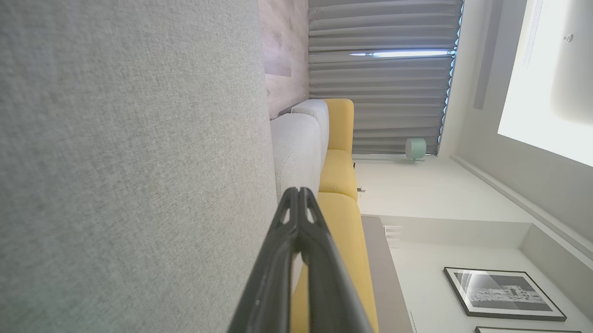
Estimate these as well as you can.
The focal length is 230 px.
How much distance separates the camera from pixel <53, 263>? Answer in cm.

8.4 centimetres

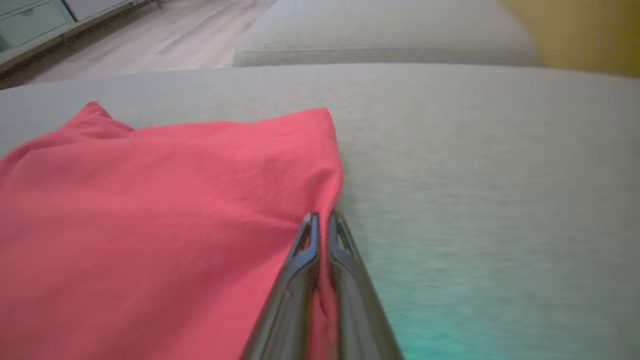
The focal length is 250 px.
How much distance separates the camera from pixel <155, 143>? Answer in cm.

14.4 centimetres

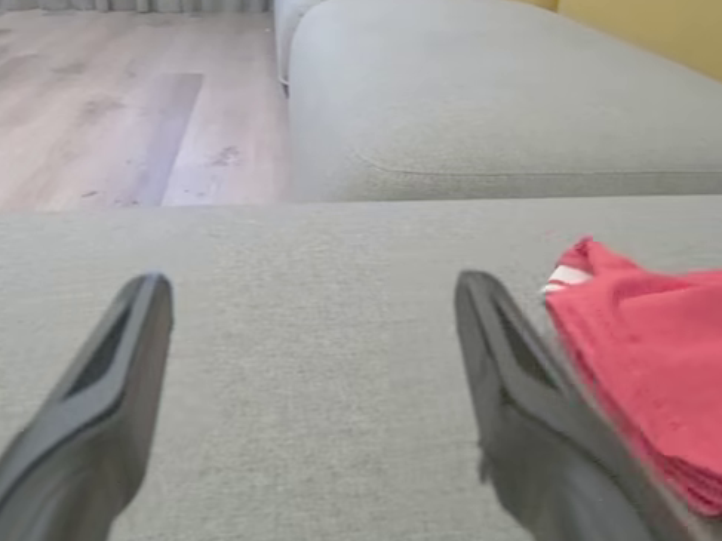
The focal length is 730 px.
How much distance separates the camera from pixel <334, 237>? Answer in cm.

42.5 centimetres

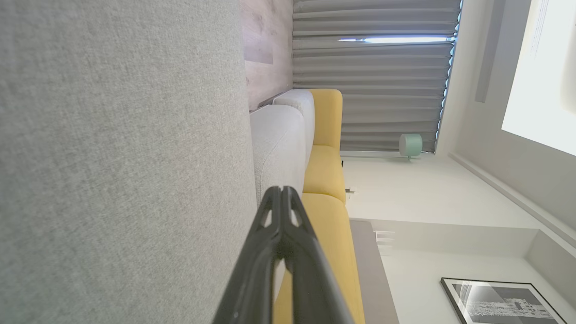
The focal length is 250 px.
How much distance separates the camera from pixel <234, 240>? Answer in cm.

28.6 centimetres

